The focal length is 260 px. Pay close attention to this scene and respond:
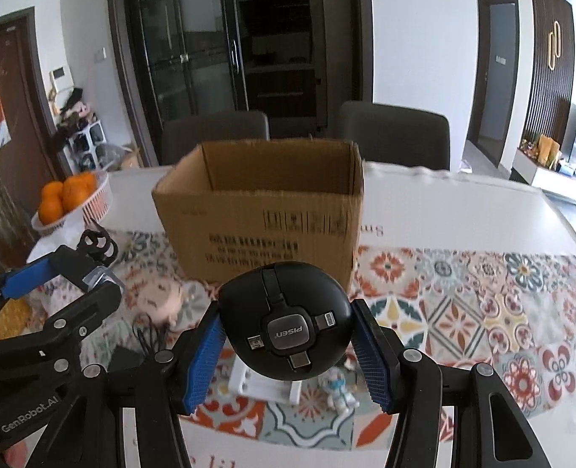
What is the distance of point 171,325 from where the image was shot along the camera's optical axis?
0.993ft

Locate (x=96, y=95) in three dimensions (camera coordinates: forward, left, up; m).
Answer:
(1.320, 1.404, 1.025)

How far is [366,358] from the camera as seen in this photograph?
0.282ft

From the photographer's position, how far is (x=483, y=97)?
2409mm

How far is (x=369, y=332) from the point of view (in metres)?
0.089

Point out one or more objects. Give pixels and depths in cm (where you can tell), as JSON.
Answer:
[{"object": "round black cable hub", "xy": [285, 326]}, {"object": "patterned cloth", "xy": [473, 307], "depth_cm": 28.4}, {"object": "box", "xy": [262, 218], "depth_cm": 25.6}, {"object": "white battery charger", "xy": [262, 385], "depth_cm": 23.8}]

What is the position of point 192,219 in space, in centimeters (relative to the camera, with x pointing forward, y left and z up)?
(27.7, 10.6, 1.6)

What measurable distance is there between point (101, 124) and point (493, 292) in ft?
7.504

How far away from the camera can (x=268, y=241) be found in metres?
0.276

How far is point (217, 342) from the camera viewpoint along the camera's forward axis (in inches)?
3.85

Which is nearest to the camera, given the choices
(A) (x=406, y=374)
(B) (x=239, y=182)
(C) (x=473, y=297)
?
(A) (x=406, y=374)

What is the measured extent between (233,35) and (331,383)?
160.3cm

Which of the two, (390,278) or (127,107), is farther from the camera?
(127,107)

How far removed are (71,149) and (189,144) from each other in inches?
61.01

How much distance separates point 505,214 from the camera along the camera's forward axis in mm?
430

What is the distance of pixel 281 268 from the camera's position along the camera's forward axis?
0.105 metres

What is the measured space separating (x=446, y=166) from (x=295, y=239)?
68.0 cm
